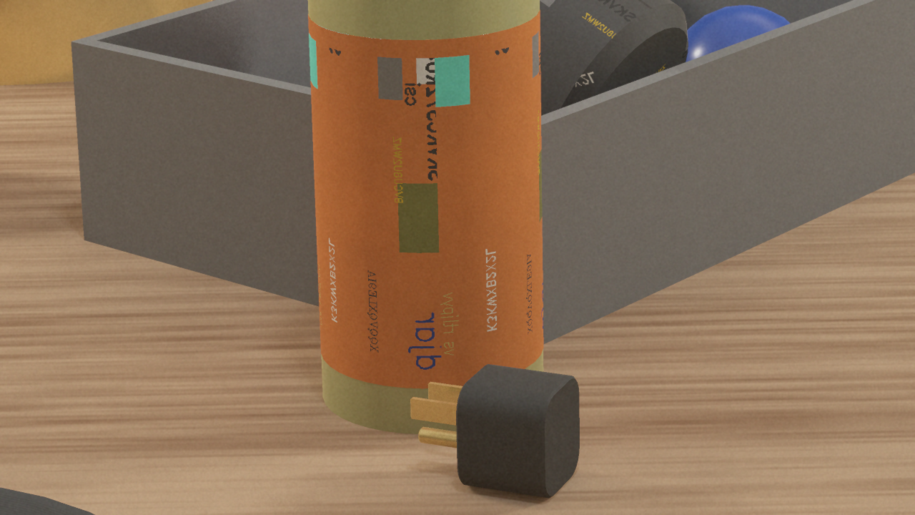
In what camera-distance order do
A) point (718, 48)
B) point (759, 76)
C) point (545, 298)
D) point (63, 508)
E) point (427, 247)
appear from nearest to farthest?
point (63, 508), point (427, 247), point (545, 298), point (759, 76), point (718, 48)

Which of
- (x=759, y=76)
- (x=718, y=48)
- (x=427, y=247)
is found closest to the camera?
(x=427, y=247)

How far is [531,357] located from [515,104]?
83 millimetres

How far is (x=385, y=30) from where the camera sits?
0.837 m

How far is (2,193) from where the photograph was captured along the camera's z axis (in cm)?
111.1

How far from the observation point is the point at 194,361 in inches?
36.97

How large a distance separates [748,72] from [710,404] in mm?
160

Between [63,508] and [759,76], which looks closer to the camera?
[63,508]

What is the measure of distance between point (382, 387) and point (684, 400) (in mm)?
96

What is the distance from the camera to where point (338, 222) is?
868 mm

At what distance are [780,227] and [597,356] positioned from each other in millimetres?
138

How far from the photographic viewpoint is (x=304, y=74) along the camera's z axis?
112.2 centimetres

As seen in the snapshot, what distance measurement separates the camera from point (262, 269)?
0.999 metres

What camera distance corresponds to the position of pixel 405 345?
86.9 centimetres

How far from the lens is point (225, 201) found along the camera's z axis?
100.2 centimetres

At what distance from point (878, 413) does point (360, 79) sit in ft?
0.625

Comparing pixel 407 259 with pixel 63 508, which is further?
pixel 407 259

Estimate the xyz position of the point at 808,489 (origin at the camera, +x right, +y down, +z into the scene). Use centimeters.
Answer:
(10.1, 6.7, 83.3)

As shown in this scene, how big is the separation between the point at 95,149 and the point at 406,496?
0.259 m

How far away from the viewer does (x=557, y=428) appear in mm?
828

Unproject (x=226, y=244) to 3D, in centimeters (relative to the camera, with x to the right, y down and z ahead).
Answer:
(-8.0, -0.4, 100.7)

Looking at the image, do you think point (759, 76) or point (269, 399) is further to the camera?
point (759, 76)

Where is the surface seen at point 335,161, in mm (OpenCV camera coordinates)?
(-36, -29, 862)
